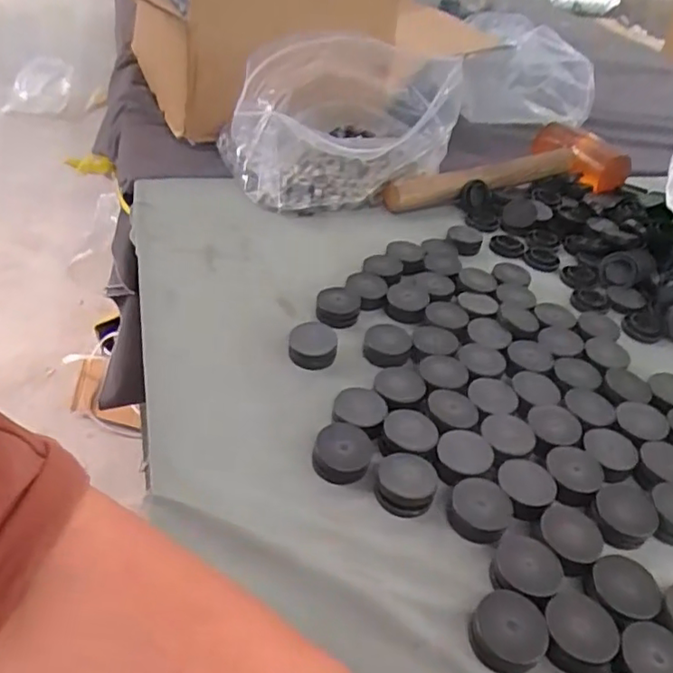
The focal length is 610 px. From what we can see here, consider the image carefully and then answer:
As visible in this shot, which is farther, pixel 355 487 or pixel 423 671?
pixel 355 487

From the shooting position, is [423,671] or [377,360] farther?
[377,360]

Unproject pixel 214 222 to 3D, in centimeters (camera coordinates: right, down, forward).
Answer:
(-11.4, -10.7, 56.9)

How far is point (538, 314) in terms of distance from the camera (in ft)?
1.58

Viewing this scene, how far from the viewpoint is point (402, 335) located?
0.45 meters

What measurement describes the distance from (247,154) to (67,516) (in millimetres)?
491

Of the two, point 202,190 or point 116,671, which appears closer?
point 116,671

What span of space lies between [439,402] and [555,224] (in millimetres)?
319

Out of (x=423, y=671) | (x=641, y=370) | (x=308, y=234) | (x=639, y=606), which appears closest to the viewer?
(x=423, y=671)

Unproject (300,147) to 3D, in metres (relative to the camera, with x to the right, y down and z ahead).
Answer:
(-0.035, -0.186, 0.599)

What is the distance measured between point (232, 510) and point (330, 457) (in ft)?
0.20

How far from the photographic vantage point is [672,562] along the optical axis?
0.34 meters

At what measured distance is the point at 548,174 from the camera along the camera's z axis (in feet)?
2.28

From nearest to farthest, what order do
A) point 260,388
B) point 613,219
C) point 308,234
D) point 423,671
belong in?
point 423,671 < point 260,388 < point 308,234 < point 613,219

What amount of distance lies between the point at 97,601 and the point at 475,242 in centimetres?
47.5

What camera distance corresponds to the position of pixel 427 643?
280 millimetres

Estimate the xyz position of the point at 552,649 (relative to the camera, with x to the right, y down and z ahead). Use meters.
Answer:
(0.099, 0.144, 0.280)

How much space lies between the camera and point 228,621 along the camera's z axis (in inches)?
7.66

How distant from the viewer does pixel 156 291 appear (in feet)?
1.57

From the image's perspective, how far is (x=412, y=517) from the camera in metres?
0.33

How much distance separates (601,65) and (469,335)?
0.89 metres

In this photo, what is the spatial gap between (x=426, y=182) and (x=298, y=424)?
0.35 m

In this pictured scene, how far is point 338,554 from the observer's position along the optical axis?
0.31 meters
